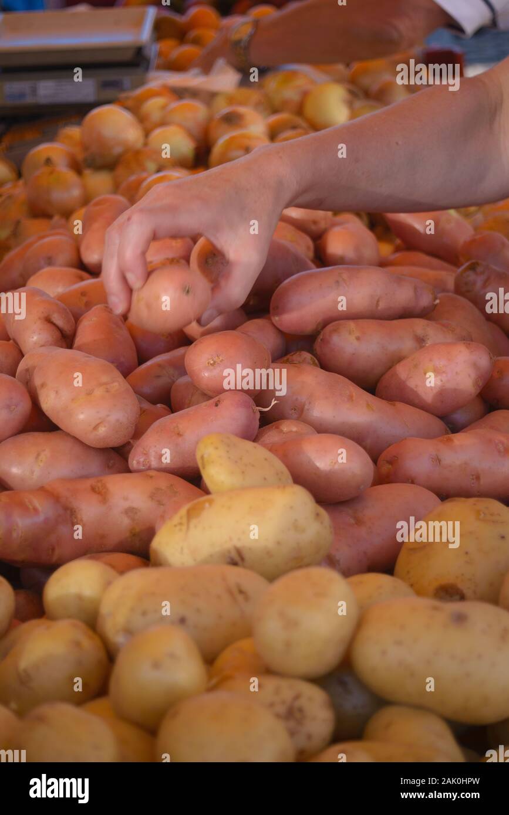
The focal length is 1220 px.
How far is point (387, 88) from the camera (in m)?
1.443
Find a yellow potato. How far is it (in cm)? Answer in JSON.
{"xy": [246, 531], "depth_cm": 64.0}
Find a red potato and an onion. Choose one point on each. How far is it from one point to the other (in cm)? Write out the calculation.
Red potato: pixel (343, 408), depth ≈ 80.8 cm
Onion: pixel (109, 135), depth ≈ 126.0 cm
Difference in the image plane ≈ 35.2 cm
Depth difference = 126.0 - 80.8 = 45.2 cm
Straight-line distance = sqrt(difference in the image plane^2 + depth difference^2) = sqrt(35.2^2 + 45.2^2) = 57.3 cm
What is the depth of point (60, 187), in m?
1.201
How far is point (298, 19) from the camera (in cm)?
152.7
